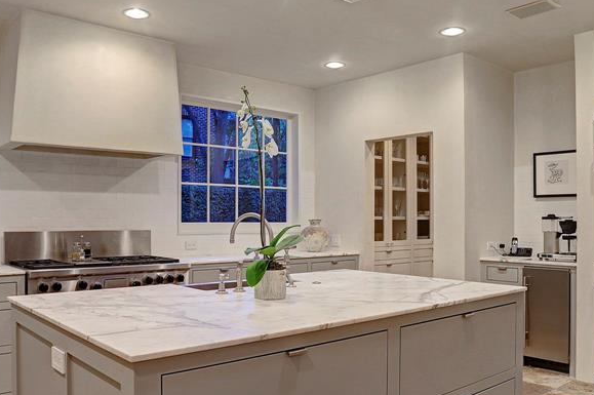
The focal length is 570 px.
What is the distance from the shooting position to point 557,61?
16.8 ft

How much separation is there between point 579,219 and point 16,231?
4142 mm

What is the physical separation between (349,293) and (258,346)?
0.89 metres

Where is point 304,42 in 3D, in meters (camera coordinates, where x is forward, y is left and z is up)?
(4.50, -0.05, 1.20)

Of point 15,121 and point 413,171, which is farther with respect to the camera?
point 413,171

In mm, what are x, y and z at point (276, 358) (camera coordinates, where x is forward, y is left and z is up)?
(1718, 64, -498)

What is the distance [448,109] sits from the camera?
490 cm

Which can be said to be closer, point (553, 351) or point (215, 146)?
point (553, 351)

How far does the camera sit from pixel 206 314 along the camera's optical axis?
1.94 meters

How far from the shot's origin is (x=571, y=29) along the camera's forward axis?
430 cm

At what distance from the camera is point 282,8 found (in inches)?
150

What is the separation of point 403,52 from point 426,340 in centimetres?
312

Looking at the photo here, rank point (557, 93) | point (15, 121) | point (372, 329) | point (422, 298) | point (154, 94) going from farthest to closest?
point (557, 93) > point (154, 94) > point (15, 121) > point (422, 298) > point (372, 329)

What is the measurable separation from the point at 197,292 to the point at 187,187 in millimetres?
2763

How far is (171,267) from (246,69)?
2.11 metres

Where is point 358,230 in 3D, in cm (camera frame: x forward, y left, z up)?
(555, -59, -33)

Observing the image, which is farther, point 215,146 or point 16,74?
point 215,146

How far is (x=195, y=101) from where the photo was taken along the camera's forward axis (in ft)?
17.2

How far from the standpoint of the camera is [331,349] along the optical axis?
1.89m

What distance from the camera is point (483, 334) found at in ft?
8.36

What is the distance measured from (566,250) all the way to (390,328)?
341 cm

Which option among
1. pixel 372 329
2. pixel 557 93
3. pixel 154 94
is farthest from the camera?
pixel 557 93

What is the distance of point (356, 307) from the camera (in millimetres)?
2137
